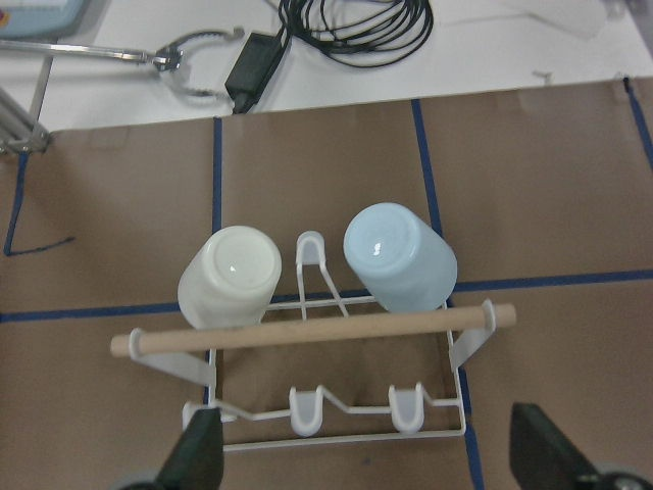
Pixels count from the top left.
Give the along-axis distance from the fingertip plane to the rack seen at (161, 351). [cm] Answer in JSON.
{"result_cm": 14}
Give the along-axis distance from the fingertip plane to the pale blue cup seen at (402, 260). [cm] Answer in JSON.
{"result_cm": 19}
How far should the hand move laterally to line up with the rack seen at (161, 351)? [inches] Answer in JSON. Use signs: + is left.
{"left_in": 5}
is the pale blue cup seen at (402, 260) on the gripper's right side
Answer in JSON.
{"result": true}
